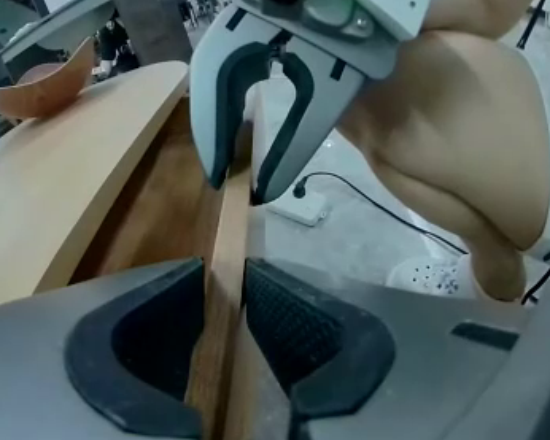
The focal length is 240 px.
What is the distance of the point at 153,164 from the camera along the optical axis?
0.928 ft

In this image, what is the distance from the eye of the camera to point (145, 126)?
0.549 feet

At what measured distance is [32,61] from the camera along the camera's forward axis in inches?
24.51

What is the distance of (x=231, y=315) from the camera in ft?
0.361

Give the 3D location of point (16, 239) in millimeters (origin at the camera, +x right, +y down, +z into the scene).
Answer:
(-153, 25, 100)

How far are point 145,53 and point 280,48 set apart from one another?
3.224 feet

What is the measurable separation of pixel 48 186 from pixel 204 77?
0.147 meters

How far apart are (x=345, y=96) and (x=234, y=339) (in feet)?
0.438

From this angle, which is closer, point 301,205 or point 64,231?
point 64,231

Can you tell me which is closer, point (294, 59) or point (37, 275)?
point (37, 275)

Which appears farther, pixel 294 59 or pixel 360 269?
pixel 360 269

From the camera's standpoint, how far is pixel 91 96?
0.969 feet

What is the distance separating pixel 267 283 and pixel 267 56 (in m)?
0.125

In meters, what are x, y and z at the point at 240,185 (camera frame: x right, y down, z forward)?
(-0.019, -0.020, 0.136)

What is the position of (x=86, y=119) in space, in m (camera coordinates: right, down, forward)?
(-0.226, -0.110, 0.214)

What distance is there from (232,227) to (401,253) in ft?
1.736

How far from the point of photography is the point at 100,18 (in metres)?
0.562

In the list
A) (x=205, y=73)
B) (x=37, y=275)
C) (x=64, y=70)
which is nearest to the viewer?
(x=37, y=275)

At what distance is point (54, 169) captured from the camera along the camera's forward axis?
0.147 m

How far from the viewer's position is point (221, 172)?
14.0 cm

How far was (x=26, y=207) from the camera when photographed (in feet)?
0.391

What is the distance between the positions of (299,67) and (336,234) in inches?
20.40

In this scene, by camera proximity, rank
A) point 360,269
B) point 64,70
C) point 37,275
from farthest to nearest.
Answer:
point 360,269 > point 64,70 > point 37,275
